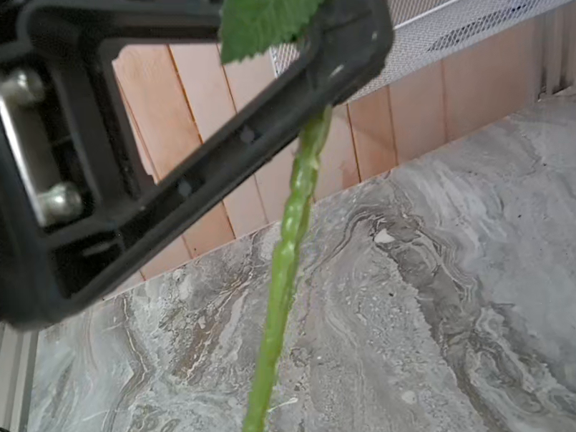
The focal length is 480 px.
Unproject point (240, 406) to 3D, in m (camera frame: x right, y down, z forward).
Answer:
(-0.043, 0.149, 0.393)

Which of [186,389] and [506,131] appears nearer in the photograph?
[186,389]

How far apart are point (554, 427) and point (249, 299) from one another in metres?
0.26

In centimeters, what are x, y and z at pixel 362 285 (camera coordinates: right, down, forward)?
(6.3, 6.2, 47.2)

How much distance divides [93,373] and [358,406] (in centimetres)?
26.3

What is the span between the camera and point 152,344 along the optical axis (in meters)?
0.47

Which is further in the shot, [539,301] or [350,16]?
[539,301]

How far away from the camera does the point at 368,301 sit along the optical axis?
1.486 feet

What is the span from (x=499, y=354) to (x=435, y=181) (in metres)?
0.23

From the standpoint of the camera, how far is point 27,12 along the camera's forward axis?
76 mm

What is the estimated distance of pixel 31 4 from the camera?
0.08 m

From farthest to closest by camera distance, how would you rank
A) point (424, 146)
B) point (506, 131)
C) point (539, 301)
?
point (424, 146) → point (506, 131) → point (539, 301)

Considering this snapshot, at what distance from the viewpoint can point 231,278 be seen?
52.4 centimetres

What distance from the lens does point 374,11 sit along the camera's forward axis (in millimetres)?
90

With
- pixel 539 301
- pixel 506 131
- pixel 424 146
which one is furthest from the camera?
pixel 424 146

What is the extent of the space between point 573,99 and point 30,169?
679 millimetres

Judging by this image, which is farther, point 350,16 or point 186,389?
point 186,389

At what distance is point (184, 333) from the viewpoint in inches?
18.67

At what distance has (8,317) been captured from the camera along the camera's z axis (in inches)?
3.30

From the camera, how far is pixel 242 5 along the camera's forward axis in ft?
0.26

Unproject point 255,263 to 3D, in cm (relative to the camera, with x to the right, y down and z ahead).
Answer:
(-4.3, 5.0, 53.6)

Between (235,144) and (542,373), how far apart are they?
1.152 ft

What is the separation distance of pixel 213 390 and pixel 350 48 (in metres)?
0.37
